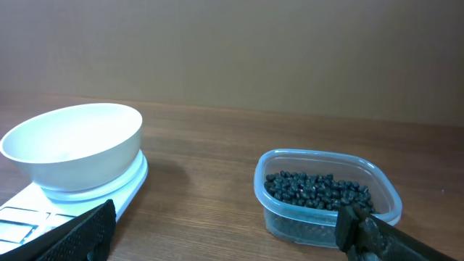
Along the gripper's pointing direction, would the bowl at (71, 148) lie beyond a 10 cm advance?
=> Yes
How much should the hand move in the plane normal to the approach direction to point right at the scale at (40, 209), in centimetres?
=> 23.9 to the left / 14.1 down
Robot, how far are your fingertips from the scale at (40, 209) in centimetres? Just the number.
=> 31.6
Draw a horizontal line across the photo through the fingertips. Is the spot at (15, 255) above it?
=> No
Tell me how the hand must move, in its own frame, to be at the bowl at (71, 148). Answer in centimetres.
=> 25.7 to the left / 11.2 down / 25.6 forward
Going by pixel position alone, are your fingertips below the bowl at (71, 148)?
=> Yes
